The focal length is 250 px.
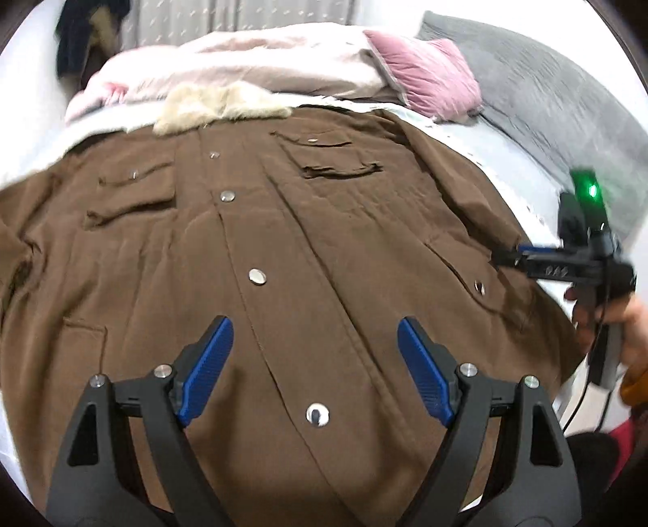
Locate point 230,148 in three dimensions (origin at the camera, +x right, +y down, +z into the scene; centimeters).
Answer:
(-11.6, -15.3, 30.1)

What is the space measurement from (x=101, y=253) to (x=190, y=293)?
0.102 meters

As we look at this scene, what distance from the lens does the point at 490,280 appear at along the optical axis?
0.212 metres

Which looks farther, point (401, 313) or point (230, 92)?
point (230, 92)

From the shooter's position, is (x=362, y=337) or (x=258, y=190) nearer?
(x=362, y=337)

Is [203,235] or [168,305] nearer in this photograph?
[168,305]

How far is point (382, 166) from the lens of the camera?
1.066 ft

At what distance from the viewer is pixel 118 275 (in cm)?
14.9

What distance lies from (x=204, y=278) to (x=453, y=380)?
16.2cm

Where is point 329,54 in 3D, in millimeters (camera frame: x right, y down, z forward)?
(42, -642, 579)

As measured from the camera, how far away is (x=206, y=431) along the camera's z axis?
0.104 metres

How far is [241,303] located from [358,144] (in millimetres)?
314

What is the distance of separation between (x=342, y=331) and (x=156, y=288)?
134 mm

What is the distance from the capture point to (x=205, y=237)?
19.2 cm

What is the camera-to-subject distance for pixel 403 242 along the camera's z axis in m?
0.224

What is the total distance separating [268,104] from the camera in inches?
15.03

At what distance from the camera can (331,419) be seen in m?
0.122
